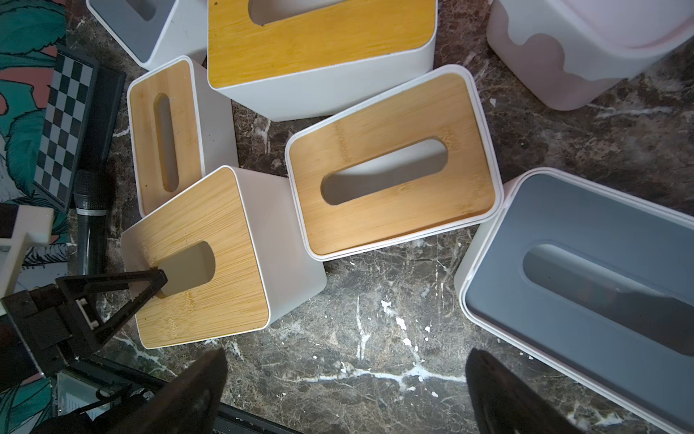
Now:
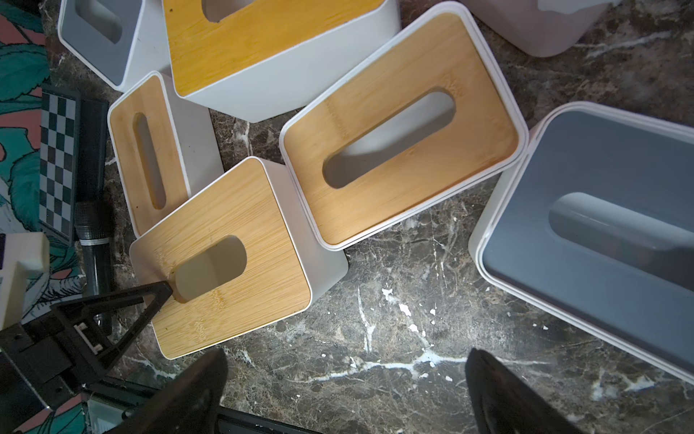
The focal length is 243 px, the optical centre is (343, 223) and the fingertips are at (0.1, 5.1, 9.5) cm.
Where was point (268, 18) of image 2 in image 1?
[313, 32]
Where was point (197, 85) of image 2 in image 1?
[232, 80]
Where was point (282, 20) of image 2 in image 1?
[327, 37]
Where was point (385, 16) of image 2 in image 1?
[424, 54]
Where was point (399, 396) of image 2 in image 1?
[384, 406]
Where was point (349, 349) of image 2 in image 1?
[341, 354]
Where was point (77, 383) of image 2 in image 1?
[71, 354]
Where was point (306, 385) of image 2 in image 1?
[293, 384]
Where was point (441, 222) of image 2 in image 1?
[446, 246]
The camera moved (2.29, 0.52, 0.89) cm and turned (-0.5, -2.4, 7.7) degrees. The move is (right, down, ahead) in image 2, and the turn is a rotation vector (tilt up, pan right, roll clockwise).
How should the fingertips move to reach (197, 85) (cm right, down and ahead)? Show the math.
Match in image 1: (232, 80)
Lens distortion: small
With the camera's turn undone = (232, 80) rotated by (0.5, 2.4, -7.7) degrees = (226, 95)
Shift in x = 226 - 197 = 29 px
Pixels from centre = 226 - 343 = -117 px
Depth = (focal length · move right - pixels from centre · move ahead) / shift = (243 · 2.29 - (-117) · 0.89) / 29 = (556.47 - (-104.13)) / 29 = 660.6 / 29 = 22.8 cm
Right of the camera ≈ -13.7 cm
Down from the camera ≈ -12.1 cm
Offset = (right, down, depth) - fingertips = (-13.7, -12.1, 22.8) - (0.1, 5.1, 9.5) = (-13.8, -17.2, 13.3) cm
Would closing now pinch that exact spot? no
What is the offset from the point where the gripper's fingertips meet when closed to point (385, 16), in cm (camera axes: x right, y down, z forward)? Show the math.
Match in image 1: (424, 54)
Lens distortion: small, but non-square pixels can throw off triangulation
Estimated depth ≈ 16.9 cm
Right of the camera ≈ 2.9 cm
Down from the camera ≈ -13.4 cm
Offset = (right, down, depth) - fingertips = (2.9, -13.4, 16.9) - (0.1, 5.1, 9.5) = (2.8, -18.5, 7.4) cm
Would closing now pinch that exact spot? no
